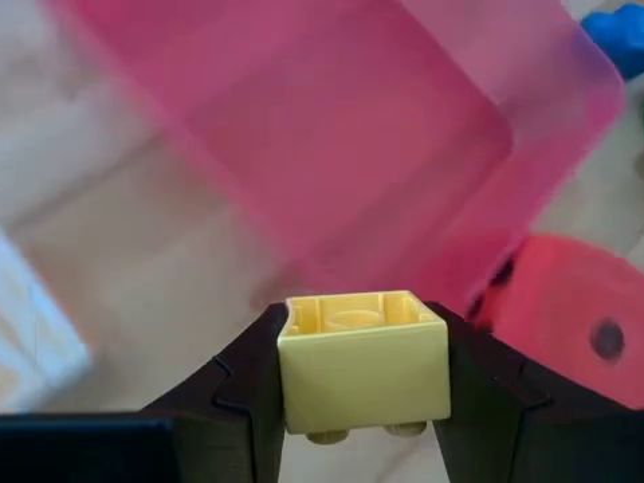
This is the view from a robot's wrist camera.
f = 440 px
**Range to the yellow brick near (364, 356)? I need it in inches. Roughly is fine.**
3

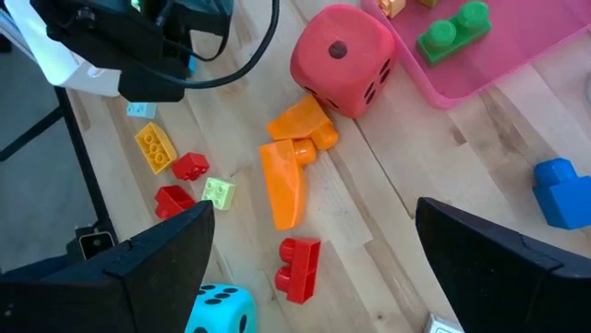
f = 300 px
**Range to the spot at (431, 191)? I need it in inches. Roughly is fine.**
12

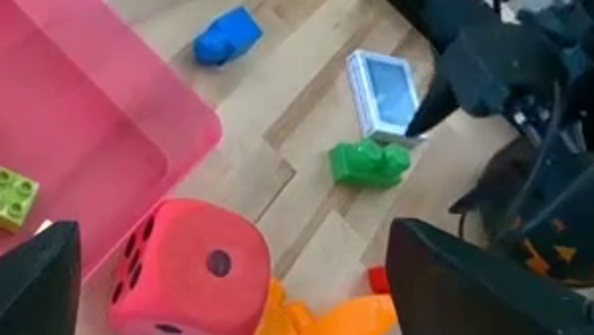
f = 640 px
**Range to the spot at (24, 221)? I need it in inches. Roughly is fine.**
15

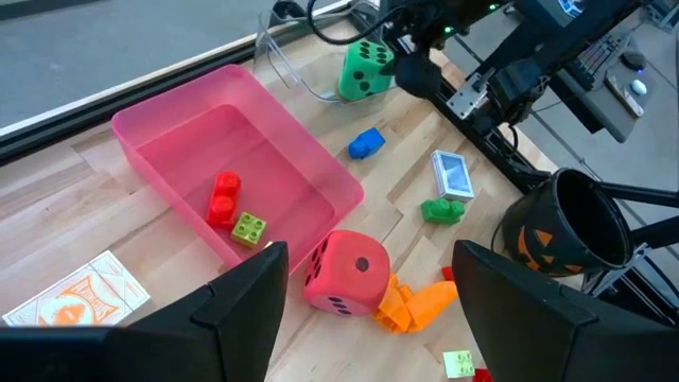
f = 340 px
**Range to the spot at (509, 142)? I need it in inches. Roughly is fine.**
30

